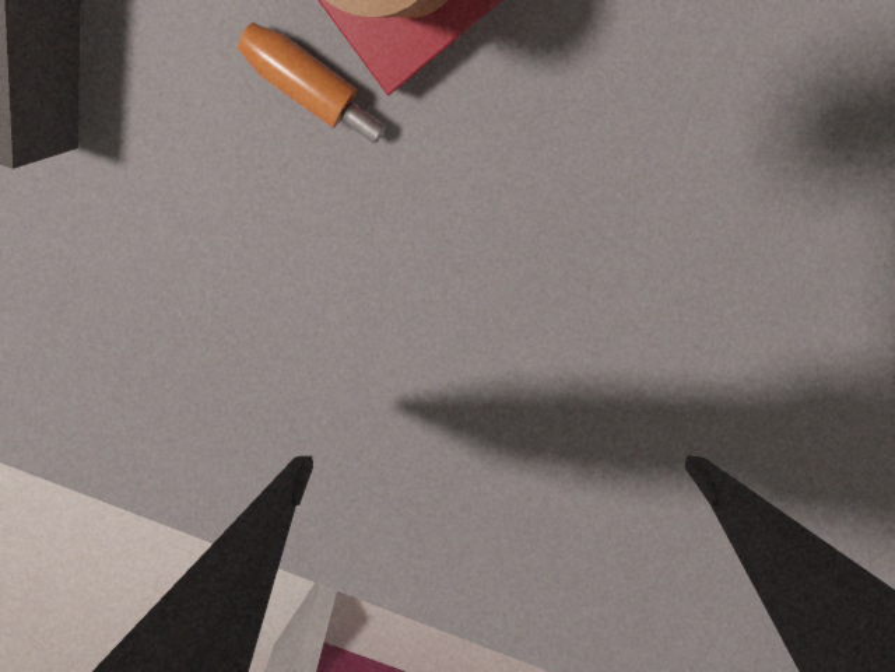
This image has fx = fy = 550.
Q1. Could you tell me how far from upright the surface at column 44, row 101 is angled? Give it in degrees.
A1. 0 degrees

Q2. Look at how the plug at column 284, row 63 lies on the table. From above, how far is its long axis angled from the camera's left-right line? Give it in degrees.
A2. 35 degrees

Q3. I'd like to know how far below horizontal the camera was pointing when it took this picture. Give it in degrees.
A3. 60 degrees

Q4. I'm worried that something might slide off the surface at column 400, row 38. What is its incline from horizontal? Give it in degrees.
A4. 0 degrees

